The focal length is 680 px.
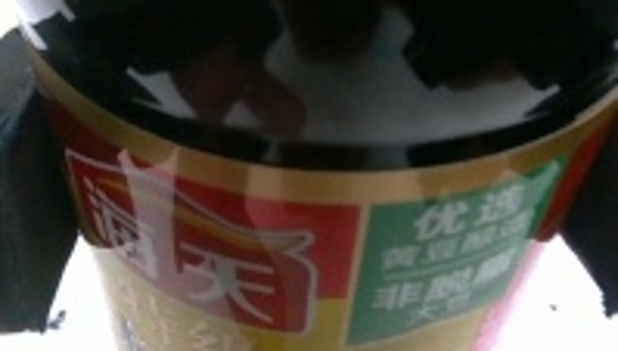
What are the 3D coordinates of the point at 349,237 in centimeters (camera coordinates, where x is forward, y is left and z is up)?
(7.1, -0.4, -0.6)

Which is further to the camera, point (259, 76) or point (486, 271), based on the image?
point (486, 271)

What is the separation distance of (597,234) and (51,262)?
74 millimetres

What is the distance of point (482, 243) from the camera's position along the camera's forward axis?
0.252 ft

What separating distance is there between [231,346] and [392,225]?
0.03m

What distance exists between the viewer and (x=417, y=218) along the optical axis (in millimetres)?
70

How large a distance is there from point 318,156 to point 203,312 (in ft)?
0.10

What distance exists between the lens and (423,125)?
0.06 meters

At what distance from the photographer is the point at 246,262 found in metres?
0.07

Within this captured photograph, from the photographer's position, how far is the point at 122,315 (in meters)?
0.10

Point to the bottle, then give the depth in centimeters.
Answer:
(309, 246), 7.2 centimeters

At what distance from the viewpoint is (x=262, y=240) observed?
2.82 inches

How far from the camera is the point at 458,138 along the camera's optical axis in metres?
0.07

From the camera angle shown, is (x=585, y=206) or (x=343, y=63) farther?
(x=585, y=206)

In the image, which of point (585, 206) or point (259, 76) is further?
point (585, 206)

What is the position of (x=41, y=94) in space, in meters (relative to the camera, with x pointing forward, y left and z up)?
(0.079, 0.032, 0.010)

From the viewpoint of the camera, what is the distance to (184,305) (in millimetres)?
83
